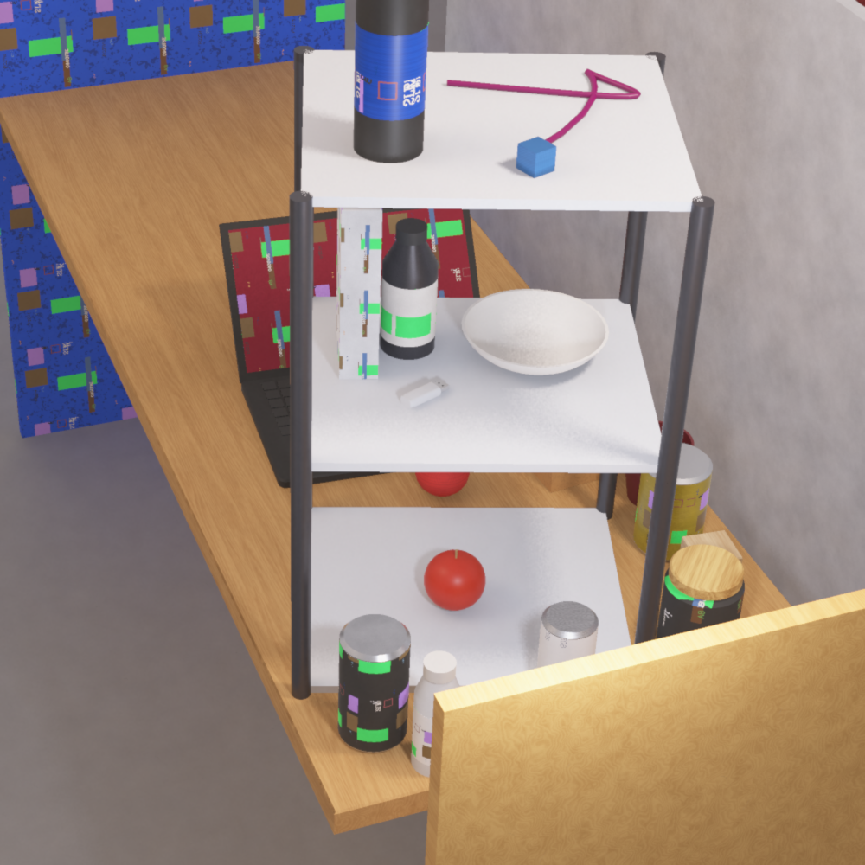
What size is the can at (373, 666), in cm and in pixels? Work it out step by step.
Physical span ≈ 13.2 cm
Opposite edges: (372, 752), (375, 614)
Span in pixels = √((375 - 372)² + (752 - 614)²) = 138 px
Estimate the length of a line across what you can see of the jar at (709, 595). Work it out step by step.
Physical span ≈ 7.8 cm
Opposite edges: (662, 589), (742, 600)
Span in pixels = √((742 - 662)² + (600 - 589)²) = 81 px
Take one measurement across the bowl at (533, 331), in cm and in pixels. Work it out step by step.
Physical span ≈ 14.1 cm
Opposite edges: (463, 331), (608, 331)
Span in pixels = 608 - 463 = 145 px
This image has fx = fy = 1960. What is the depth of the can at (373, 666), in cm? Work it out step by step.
Distance = focal length · physical span / span in pixels = 1960 · 13.2 / 138 = 187.5 cm
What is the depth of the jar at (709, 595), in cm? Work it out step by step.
Distance = focal length · physical span / span in pixels = 1960 · 7.8 / 81 = 188.7 cm
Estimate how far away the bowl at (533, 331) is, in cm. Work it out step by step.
Distance = focal length · physical span / span in pixels = 1960 · 14.1 / 145 = 190.6 cm
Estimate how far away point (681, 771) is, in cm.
152.0
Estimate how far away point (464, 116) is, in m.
1.73
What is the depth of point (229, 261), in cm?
231.9
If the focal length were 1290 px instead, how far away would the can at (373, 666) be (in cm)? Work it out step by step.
Distance = focal length · physical span / span in pixels = 1290 · 13.2 / 138 = 123.4 cm
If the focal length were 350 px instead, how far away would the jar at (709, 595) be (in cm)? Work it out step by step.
Distance = focal length · physical span / span in pixels = 350 · 7.8 / 81 = 33.7 cm
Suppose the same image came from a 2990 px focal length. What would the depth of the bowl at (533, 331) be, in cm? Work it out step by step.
Distance = focal length · physical span / span in pixels = 2990 · 14.1 / 145 = 290.8 cm
